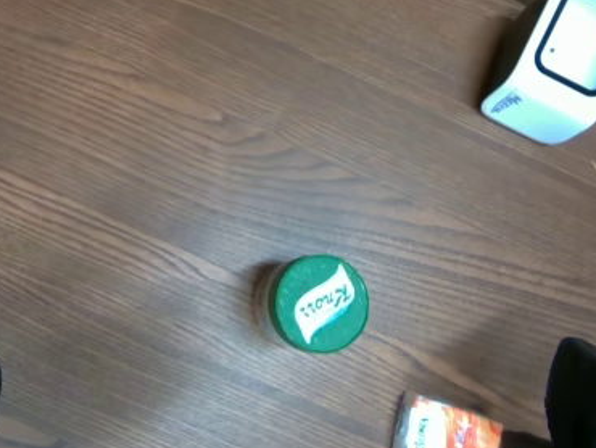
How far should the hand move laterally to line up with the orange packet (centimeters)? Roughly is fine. 15 centimeters right.
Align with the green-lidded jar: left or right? Right.
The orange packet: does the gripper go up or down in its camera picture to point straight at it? Down.
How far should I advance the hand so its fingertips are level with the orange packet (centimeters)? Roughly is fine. 20 centimeters.
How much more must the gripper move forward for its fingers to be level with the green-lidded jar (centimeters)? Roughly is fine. 21 centimeters.
